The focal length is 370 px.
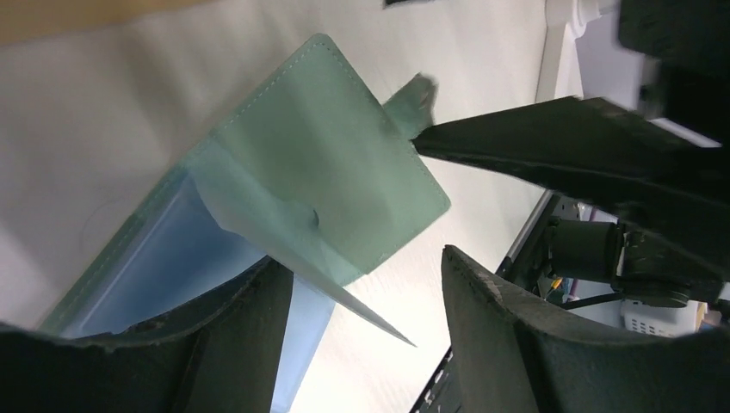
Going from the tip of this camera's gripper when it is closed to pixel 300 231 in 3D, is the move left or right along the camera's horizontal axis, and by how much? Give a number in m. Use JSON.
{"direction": "left", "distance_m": 0.031}

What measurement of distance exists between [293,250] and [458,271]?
0.284ft

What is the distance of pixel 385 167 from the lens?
165mm

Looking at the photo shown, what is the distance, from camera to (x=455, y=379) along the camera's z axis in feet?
0.964

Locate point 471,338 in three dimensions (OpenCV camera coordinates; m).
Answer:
(0.028, 0.036, 0.103)

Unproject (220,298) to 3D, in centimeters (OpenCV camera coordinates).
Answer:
(-3.7, 2.2, 9.1)

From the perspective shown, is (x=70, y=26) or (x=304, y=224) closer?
(x=70, y=26)

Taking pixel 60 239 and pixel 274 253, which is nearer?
pixel 60 239

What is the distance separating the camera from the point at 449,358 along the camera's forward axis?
28.8 centimetres

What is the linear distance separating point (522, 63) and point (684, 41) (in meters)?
0.284

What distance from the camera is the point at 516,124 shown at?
136 millimetres

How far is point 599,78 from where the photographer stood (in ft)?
1.862

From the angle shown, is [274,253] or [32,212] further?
[274,253]

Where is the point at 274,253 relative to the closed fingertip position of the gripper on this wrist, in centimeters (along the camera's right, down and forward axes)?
(-4.2, 0.2, 2.0)

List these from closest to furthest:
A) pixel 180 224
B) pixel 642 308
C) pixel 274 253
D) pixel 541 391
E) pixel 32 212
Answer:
pixel 541 391 < pixel 32 212 < pixel 180 224 < pixel 274 253 < pixel 642 308

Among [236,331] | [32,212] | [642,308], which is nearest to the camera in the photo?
[236,331]

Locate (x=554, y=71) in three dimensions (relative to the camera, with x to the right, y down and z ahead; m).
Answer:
(0.193, -0.143, 0.389)

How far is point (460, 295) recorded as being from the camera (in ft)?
0.380

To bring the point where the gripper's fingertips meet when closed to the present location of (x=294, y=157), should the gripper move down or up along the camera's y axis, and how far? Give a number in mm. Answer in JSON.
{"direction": "up", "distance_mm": 40}

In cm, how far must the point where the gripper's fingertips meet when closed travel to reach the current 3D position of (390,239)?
3.9

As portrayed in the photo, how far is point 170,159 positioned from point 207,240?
0.115ft

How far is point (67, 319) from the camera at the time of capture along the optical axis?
0.123m

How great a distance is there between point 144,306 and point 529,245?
342 millimetres

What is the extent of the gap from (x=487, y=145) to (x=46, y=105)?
0.145m

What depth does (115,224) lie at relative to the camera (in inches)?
5.16

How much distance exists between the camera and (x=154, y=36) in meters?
0.138

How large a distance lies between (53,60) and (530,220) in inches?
15.32
